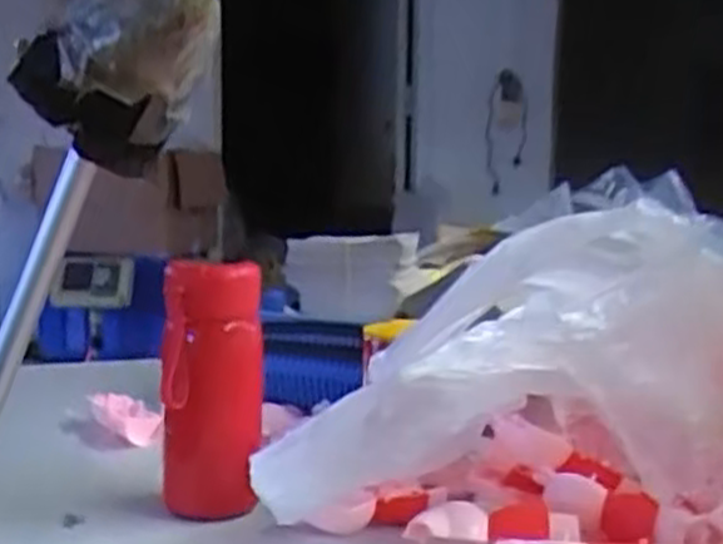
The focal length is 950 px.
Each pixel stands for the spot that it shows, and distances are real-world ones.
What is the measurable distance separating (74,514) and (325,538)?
7.09 inches

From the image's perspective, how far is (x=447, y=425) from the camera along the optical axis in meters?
0.57

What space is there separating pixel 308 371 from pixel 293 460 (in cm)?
39.0

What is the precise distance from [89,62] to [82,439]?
47.1cm

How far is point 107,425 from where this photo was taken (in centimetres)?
88.3

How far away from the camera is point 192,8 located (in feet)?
1.64

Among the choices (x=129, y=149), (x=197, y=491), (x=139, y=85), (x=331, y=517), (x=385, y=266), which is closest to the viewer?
(x=139, y=85)

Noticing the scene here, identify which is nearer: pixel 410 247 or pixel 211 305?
pixel 211 305

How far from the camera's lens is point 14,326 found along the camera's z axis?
2.047ft

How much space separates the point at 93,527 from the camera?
64.7 centimetres

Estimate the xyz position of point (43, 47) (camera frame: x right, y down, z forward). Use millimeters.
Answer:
(-177, -125, 528)

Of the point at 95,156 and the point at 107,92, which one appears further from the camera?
the point at 95,156

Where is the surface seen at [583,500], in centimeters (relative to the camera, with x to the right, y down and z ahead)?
(14.3, 14.8, 61.6)

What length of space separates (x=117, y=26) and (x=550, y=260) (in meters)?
0.34

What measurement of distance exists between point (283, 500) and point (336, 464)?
0.05 meters

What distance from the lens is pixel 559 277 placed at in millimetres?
712

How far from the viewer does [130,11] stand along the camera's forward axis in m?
0.51

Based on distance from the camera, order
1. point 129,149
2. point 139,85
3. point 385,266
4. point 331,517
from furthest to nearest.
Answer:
1. point 385,266
2. point 331,517
3. point 129,149
4. point 139,85

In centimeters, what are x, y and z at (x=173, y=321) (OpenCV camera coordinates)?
(-13.2, 3.5, 66.5)

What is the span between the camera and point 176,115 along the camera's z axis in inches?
21.90

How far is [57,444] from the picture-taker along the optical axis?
0.86 metres

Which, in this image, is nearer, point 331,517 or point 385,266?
point 331,517

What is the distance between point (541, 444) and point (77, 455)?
0.42 m
